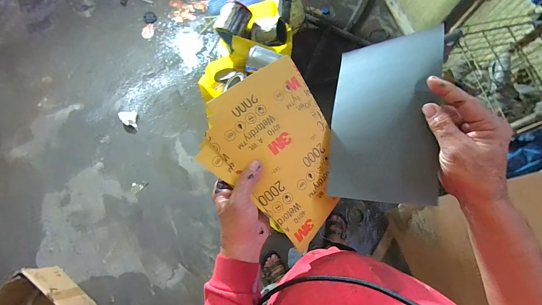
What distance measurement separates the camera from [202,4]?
5.655 feet

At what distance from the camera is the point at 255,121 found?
37.6 cm

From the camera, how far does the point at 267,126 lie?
1.238ft

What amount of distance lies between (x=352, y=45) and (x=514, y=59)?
762 mm

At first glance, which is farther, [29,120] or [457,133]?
[29,120]

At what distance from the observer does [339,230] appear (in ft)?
4.276

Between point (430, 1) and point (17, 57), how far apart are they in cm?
238.9

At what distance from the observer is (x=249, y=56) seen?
0.844 metres

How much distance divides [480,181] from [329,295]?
0.213 meters

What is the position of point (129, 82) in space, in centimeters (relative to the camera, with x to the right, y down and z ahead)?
(-84.5, -41.7, 155.6)

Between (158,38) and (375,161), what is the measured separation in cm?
172.0

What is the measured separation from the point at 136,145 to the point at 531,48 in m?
1.832

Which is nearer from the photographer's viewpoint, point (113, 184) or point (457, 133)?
point (457, 133)

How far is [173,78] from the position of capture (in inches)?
62.64

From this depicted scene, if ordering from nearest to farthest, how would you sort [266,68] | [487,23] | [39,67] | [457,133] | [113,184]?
[457,133] → [266,68] → [487,23] → [113,184] → [39,67]

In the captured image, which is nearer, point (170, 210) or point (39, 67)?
point (170, 210)

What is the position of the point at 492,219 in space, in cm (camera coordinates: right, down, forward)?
(24.5, 7.4, 28.9)

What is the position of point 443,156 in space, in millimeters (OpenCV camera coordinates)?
(203, 4, 306)

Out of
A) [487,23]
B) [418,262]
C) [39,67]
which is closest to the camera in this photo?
[487,23]

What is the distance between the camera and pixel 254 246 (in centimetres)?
36.7

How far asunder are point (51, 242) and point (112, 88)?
0.862 m

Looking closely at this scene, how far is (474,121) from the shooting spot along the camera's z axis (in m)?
0.295

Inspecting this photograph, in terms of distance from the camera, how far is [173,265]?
4.210 feet
